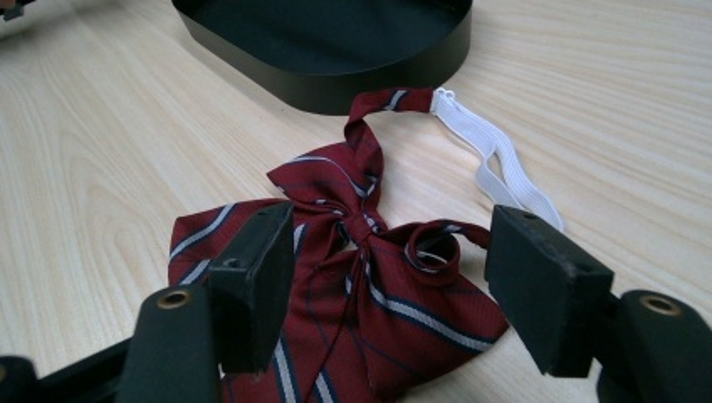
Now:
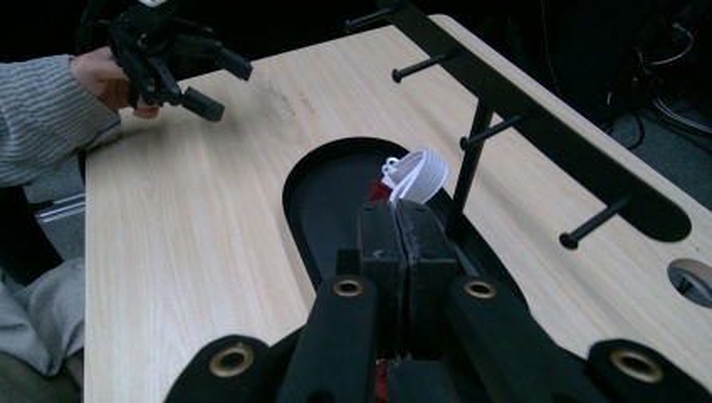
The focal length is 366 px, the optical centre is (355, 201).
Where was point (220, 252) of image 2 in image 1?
[119, 79]
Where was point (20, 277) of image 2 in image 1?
out of view
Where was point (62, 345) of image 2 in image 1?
out of view
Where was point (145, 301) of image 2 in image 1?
[36, 140]
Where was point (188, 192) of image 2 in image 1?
[74, 56]
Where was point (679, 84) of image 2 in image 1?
out of view
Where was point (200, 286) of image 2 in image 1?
[101, 108]
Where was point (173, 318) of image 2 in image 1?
[73, 138]
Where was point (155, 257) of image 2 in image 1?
[42, 108]
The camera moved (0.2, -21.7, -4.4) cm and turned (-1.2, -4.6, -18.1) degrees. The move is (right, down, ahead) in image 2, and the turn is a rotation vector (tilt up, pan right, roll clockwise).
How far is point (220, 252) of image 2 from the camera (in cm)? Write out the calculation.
Match in image 1: (119, 79)
Lens distortion: small
With the camera's turn undone = (119, 79) rotated by (1.2, 4.6, 18.1) degrees = (204, 15)
Shift in y = 15 − 252 = -237 px
Pixels from centre = 15 − 201 = -186 px
Depth = (focal length × move down − pixels from centre × move ahead) / shift = (366 × (-21.7) − (-186) × (-4.4)) / (-237) = (-7942.2 − 818.4) / (-237) = -8760.6 / (-237) = 37.0 cm
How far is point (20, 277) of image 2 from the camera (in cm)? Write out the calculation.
Match in image 1: out of view, so can't triangulate
Depth ≈ 53.5 cm
